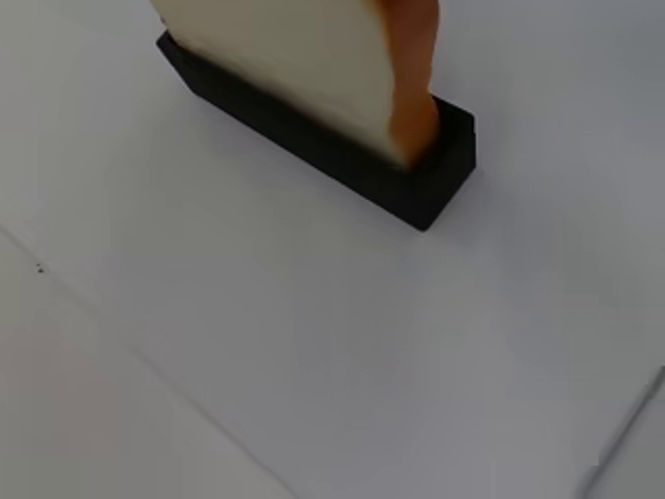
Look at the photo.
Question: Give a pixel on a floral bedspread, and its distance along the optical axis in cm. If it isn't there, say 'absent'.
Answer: absent

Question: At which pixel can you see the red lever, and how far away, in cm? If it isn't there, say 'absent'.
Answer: absent

Question: From the camera's point of view, is the point at (x=308, y=402) more than 50 centimetres away? (yes/no)
Answer: no

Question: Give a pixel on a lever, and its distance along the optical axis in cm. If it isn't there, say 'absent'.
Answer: absent

